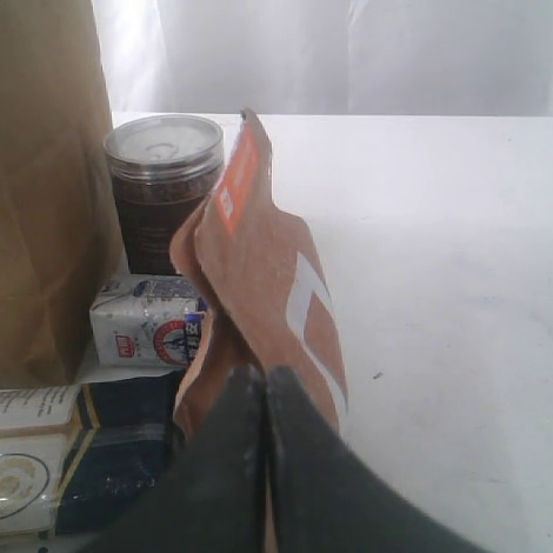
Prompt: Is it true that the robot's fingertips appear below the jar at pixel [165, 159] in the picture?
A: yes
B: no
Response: A

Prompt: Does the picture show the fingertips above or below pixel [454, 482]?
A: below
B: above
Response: B

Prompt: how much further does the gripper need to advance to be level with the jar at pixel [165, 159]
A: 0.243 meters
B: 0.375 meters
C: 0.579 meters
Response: A

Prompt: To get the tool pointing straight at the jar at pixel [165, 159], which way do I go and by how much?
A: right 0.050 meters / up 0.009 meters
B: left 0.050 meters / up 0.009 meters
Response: B

